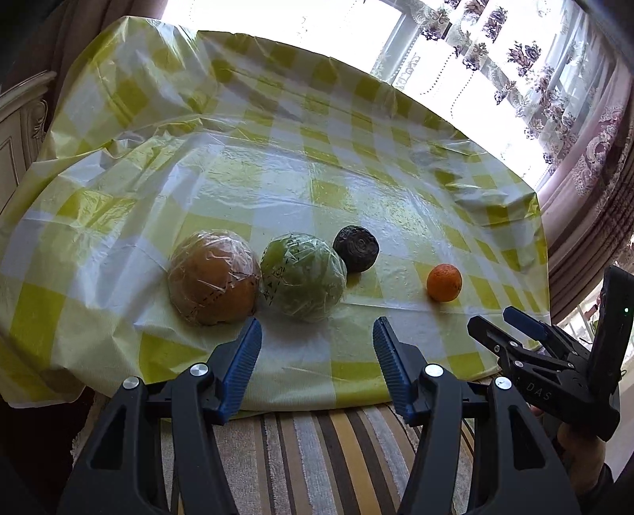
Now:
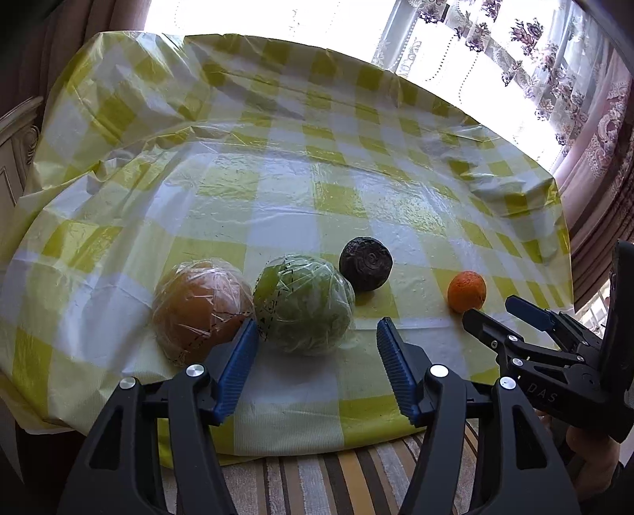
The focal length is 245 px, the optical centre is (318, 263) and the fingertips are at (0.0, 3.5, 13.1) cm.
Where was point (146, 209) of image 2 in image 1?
[161, 185]
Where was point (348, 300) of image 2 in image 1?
[342, 272]
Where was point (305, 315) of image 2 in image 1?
[308, 280]
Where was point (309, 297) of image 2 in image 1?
[312, 266]
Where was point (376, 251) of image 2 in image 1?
[365, 238]
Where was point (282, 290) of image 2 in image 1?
[289, 258]
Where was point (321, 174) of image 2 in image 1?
[317, 172]
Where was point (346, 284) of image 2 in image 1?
[340, 260]
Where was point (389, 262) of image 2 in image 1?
[376, 248]
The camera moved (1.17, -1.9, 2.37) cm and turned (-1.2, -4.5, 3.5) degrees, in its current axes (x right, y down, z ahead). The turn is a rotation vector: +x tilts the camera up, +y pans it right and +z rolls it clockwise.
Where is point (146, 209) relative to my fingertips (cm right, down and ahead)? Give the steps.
In image 1: (161, 185)
Lens distortion: too large to triangulate
Estimated depth ~ 15.6 cm
Right of the camera ~ -13.7 cm
Down from the camera ~ -4.3 cm
Offset = (right, down, depth) - fingertips = (-13.7, -4.3, 15.6) - (0.0, 3.5, 13.1) = (-13.7, -7.8, 2.5) cm
Between the fingers? no
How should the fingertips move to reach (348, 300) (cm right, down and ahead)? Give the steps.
In image 1: (342, 272)
Lens distortion: small
Without the rotation = (342, 272) rotated by (1.2, 4.5, -3.5) degrees = (362, 265)
Shift in y = 265 - 300 = -35 px
Pixels from centre = 265 - 263 = 2 px
Depth = (focal length * move down - pixels from centre * move ahead) / shift = (245 * (-1.9) - 2 * 2.37) / (-35) = (-465.5 - 4.74) / (-35) = -470.24 / (-35) = 13.4 cm
Right of the camera = (x - centre x) * depth / focal length = (348 - 318) * 13.4 / 245 = 1.6 cm
Down from the camera = (y - centre y) * depth / focal length = (300 - 263) * 13.4 / 245 = 2.0 cm
Offset = (right, down, depth) - fingertips = (1.6, 2.0, 13.4) - (0.0, 3.5, 13.1) = (1.6, -1.5, 0.3) cm
Between the fingers? maybe
